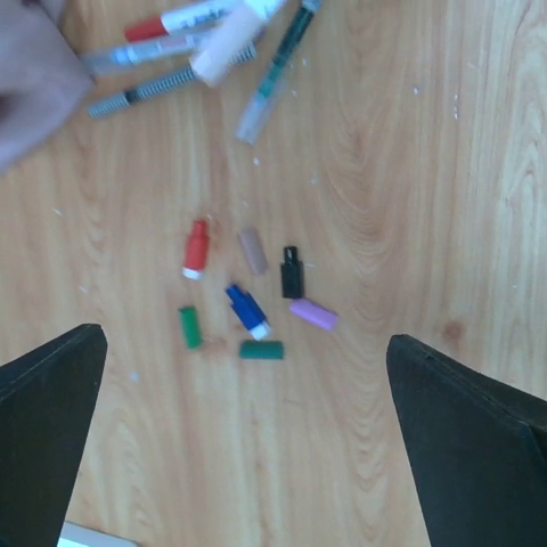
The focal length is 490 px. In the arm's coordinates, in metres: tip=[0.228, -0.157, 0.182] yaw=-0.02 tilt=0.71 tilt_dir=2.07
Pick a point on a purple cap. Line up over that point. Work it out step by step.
Purple cap: at (319, 316)
Where the gripper would land: (358, 241)
Error right in the image ~ -0.019 m
Error up in the image ~ -0.049 m
Image right, in the arm's axes = (cos(yaw), sin(yaw)) = (cos(-0.02), sin(-0.02)) = (1.000, -0.020)
Image up, in the arm's axes = (-sin(yaw), cos(yaw)) = (0.020, 1.000)
Move = error right * image right + error up * image up = -0.019 * (1.000, -0.020) + (-0.049) * (0.020, 1.000) = (-0.020, -0.049) m
Target = tip + move = (0.228, -0.157) + (-0.020, -0.049) = (0.208, -0.206) m
Distance to move = sqrt((-0.020)**2 + (-0.049)**2) = 0.053 m
Lined up to begin with (within 0.02 m)? 0.053 >= 0.02, so no
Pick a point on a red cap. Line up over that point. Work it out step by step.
Red cap: at (147, 29)
Where the gripper would land: (358, 241)
Error right in the image ~ -0.143 m
Error up in the image ~ 0.128 m
Image right, in the arm's axes = (cos(yaw), sin(yaw)) = (cos(-0.02), sin(-0.02)) = (1.000, -0.020)
Image up, in the arm's axes = (-sin(yaw), cos(yaw)) = (0.020, 1.000)
Move = error right * image right + error up * image up = -0.143 * (1.000, -0.020) + 0.128 * (0.020, 1.000) = (-0.140, 0.131) m
Target = tip + move = (0.228, -0.157) + (-0.140, 0.131) = (0.088, -0.026) m
Distance to move = sqrt((-0.140)**2 + 0.131**2) = 0.192 m
Lined up to begin with (within 0.02 m)? 0.192 >= 0.02, so no
